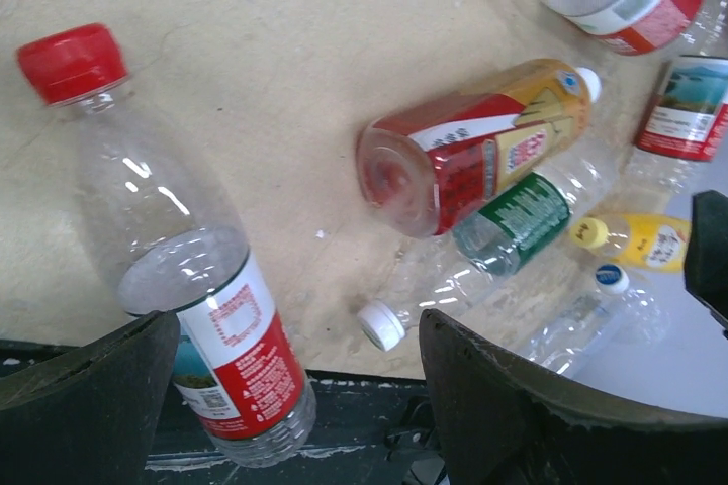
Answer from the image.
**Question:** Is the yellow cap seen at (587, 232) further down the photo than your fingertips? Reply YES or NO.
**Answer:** NO.

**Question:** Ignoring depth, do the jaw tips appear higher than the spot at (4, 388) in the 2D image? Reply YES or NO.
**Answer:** YES.

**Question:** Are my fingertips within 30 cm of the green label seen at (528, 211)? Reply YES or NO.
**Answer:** YES.

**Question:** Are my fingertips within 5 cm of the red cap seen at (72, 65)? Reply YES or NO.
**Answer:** NO.

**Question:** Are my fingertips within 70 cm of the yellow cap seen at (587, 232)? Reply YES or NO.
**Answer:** YES.

